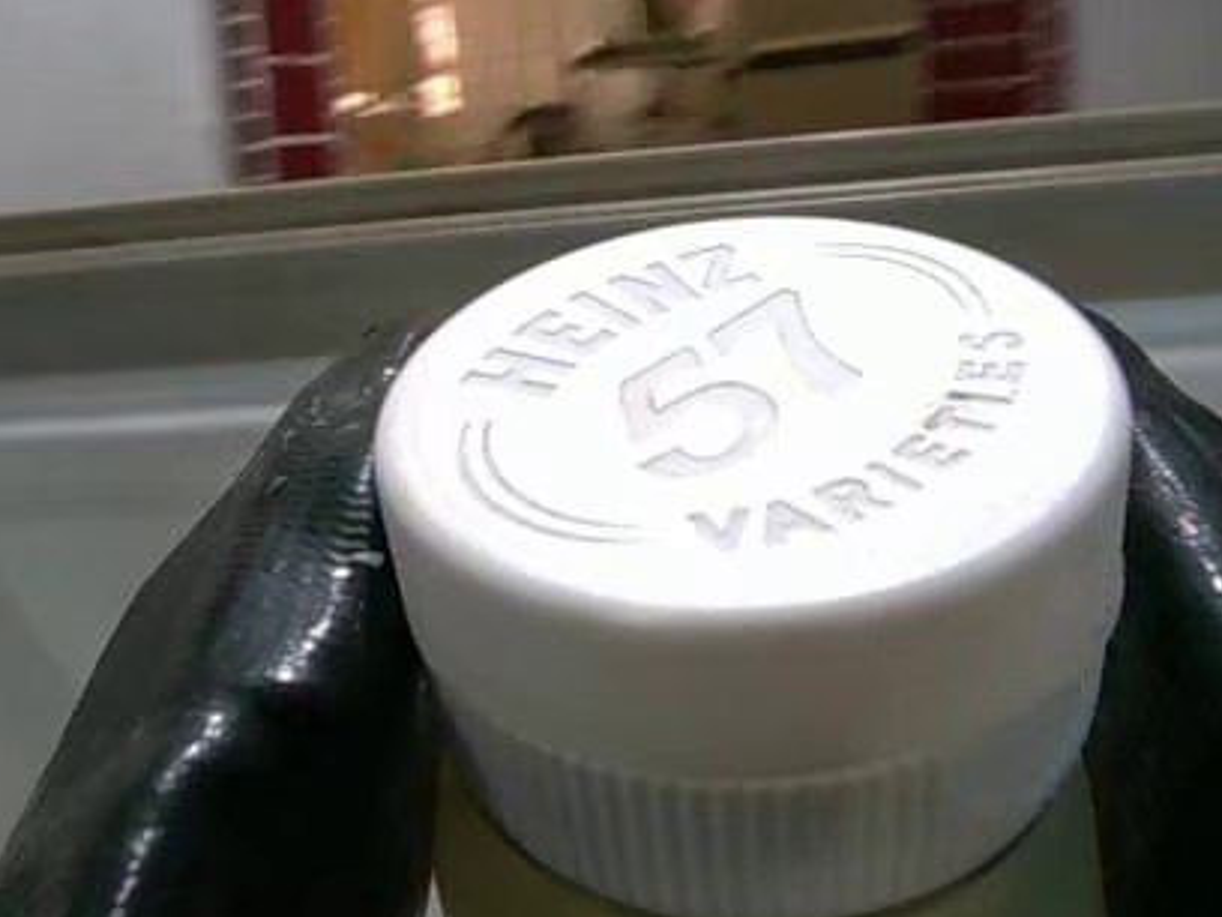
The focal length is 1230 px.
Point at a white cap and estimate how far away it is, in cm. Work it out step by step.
Position in the image: (756, 495)
Endpoints: (399, 572), (1121, 572)
Size in the image = 1121 - 399 = 722 px
Real size ≈ 3.5 cm
Distance = focal length × real size / size in the image = 1230 × 3.5 / 722 = 6.0 cm
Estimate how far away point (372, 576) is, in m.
0.065
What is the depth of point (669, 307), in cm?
7.2
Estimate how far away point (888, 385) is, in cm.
6.5
